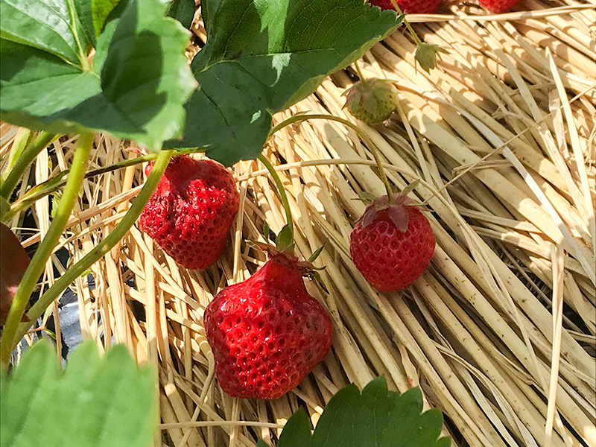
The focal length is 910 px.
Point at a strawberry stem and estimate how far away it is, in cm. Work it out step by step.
Pixel: (62, 180)
Endpoints: (4, 217), (203, 149)
Apparent size = sqrt((203 - 4)^2 + (217 - 149)^2) = 210 px
Actual size ≈ 5.3 cm
Depth = focal length * actual size / apparent size = 910 * 5.3 / 210 = 23.0 cm
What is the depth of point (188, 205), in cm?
29.7
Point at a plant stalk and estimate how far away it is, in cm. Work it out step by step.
Pixel: (101, 246)
Endpoints: (3, 340), (174, 150)
Apparent size = sqrt((174 - 3)^2 + (340 - 150)^2) = 256 px
Actual size ≈ 6.2 cm
Depth = focal length * actual size / apparent size = 910 * 6.2 / 256 = 22.0 cm
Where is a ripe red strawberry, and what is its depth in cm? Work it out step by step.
Pixel: (267, 330)
Endpoints: (242, 395), (294, 257)
Apparent size = sqrt((294 - 242)^2 + (395 - 257)^2) = 147 px
Actual size ≈ 4.4 cm
Depth = focal length * actual size / apparent size = 910 * 4.4 / 147 = 27.2 cm
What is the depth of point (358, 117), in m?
0.33
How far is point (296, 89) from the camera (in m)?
0.22
